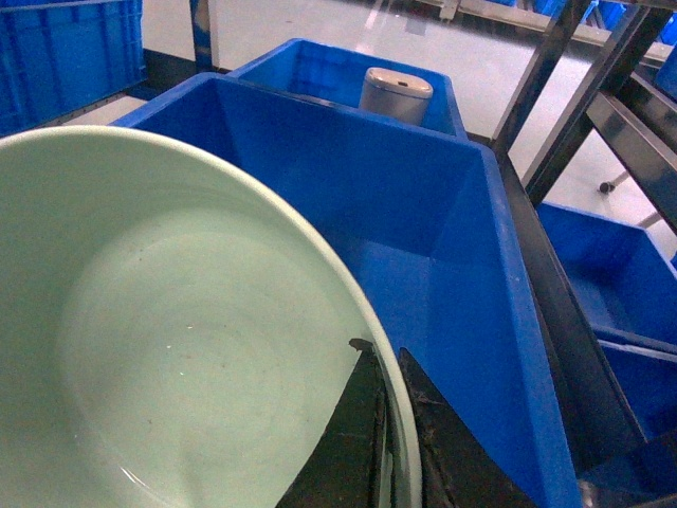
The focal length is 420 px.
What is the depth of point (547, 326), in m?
0.557
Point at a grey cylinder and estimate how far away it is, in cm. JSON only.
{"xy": [396, 95], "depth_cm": 78.2}
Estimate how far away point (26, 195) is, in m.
0.087
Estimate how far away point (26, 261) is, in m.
0.102
